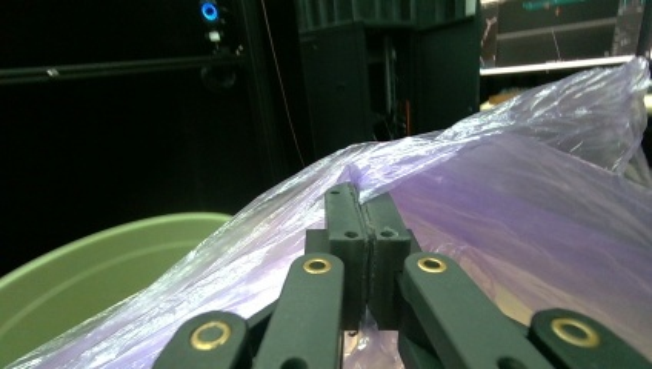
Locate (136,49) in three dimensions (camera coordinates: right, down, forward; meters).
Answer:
(-0.669, -0.475, 1.173)

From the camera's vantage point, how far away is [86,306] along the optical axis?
0.316m

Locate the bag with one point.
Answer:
[492,223]

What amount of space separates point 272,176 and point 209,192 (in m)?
0.307

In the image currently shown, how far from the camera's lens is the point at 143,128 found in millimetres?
1269

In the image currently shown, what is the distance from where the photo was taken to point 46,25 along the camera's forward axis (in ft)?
3.229

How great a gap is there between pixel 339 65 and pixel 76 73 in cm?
101.2

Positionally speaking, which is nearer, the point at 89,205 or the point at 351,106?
the point at 89,205

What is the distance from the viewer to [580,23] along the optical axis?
139.7cm

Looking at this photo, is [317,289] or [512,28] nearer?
[317,289]

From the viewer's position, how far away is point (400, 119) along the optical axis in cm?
207.7

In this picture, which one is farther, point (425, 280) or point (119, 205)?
point (119, 205)

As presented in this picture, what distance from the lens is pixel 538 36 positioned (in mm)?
1478

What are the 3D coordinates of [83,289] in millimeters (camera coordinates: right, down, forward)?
(-230, 101, 316)

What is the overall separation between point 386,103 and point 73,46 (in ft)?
5.093

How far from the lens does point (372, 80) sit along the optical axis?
6.461 ft

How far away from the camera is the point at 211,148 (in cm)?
149.0

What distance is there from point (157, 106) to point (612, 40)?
1856 millimetres
